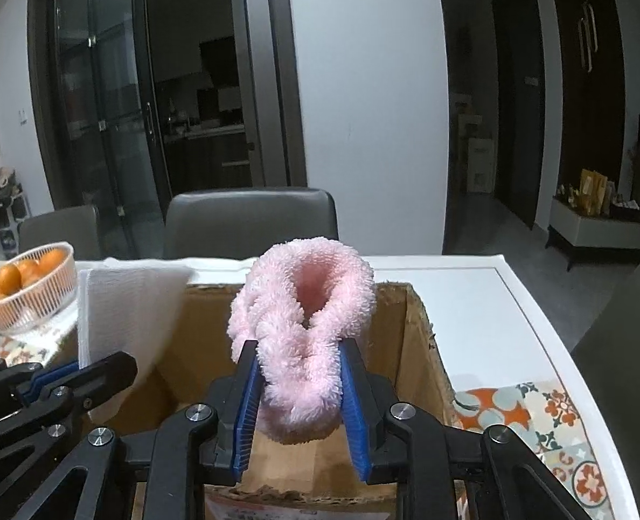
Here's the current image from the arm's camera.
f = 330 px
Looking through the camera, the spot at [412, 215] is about 136.2 cm away.
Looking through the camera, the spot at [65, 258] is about 50.8 cm away.
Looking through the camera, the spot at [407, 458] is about 6.5 cm away.
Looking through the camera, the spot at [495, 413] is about 26.9 cm away.
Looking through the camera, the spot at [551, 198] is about 198.5 cm away.
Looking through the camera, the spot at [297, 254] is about 14.0 cm away.
